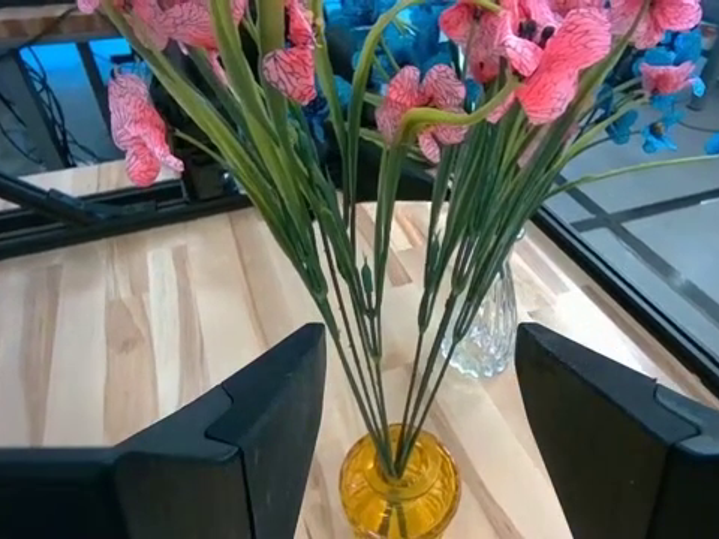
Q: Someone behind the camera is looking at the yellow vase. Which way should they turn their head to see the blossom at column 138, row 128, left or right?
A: left
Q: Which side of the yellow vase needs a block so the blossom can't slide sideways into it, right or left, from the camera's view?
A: left
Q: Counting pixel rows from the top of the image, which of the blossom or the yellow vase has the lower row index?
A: the blossom
